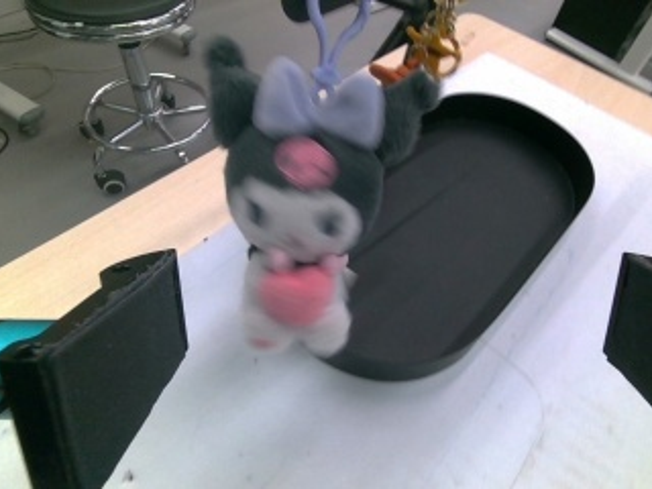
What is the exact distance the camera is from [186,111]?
119.4 cm

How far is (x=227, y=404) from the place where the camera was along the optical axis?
0.246m

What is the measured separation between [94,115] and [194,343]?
120.0 cm

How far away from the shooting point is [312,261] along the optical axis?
0.618 ft

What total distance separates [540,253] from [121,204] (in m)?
0.324

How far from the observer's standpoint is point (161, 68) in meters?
1.494

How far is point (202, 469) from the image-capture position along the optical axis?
0.226m

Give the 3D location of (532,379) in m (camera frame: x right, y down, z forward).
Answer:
(0.128, 0.084, 0.266)

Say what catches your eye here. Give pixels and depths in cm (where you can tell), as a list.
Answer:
- orange clasp (428, 45)
- doll (300, 233): 17.8 cm

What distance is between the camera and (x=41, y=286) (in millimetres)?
303

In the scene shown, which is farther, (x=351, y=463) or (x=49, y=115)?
(x=49, y=115)

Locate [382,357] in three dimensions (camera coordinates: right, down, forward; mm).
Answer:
(34, 69, 267)

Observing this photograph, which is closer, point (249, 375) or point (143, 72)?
point (249, 375)

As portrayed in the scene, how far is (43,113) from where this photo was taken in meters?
1.249

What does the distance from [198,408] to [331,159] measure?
0.520ft

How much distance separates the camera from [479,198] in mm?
354

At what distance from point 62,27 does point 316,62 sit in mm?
931

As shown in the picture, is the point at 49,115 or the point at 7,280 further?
the point at 49,115
